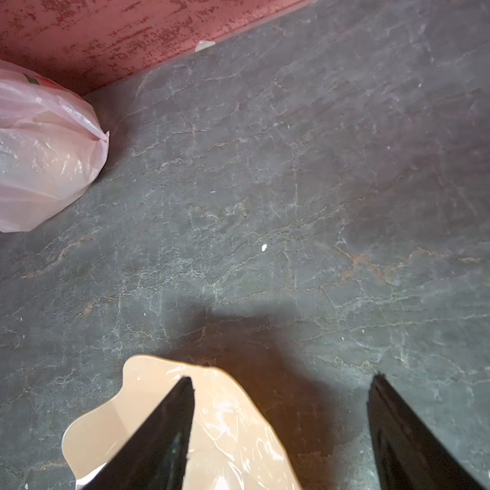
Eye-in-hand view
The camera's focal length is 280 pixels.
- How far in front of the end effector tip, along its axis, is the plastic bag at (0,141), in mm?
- About 279 mm
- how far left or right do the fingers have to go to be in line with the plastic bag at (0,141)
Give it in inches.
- 13 in to the left
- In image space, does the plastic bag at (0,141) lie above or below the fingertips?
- Above
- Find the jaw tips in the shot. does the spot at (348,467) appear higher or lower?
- Lower
